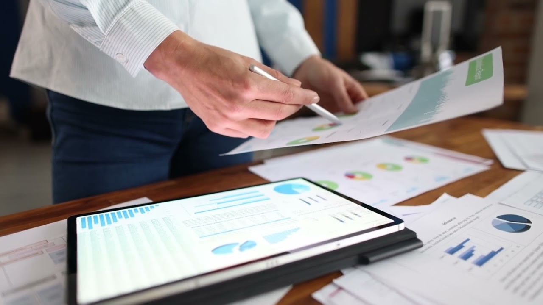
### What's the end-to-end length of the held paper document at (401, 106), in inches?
About 10.4 in

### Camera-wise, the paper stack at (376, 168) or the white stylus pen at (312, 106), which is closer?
The white stylus pen

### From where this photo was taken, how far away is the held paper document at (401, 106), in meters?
About 0.492 m

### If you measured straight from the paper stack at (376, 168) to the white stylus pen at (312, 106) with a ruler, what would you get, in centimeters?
About 12.8 cm

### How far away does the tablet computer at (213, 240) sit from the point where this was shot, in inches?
About 14.0 in

